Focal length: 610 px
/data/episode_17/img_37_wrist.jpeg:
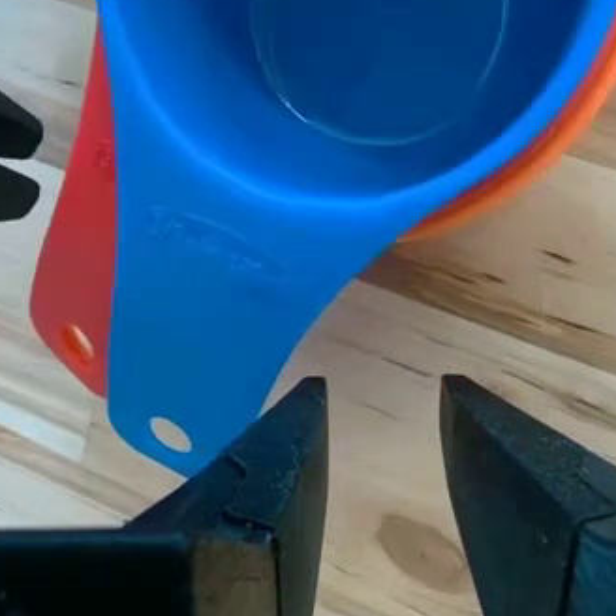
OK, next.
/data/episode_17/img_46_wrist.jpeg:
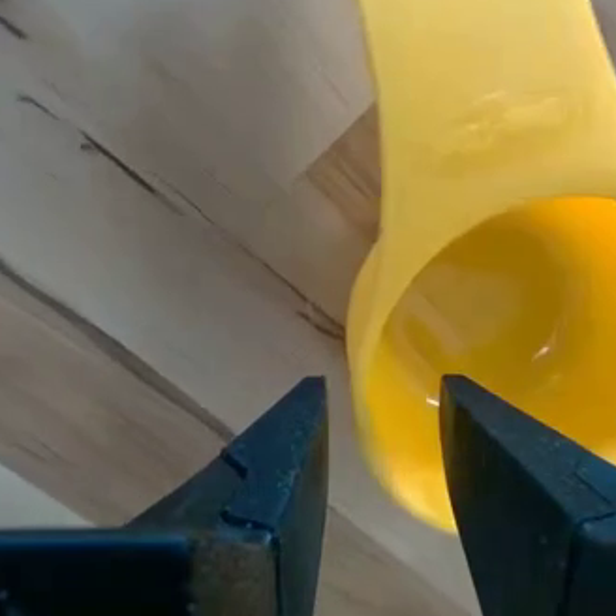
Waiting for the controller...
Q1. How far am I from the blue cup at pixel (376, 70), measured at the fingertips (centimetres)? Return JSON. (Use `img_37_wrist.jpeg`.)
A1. {"answer_cm": 7.0}

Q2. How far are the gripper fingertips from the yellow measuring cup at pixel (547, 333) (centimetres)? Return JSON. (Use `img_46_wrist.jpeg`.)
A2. {"answer_cm": 5.7}

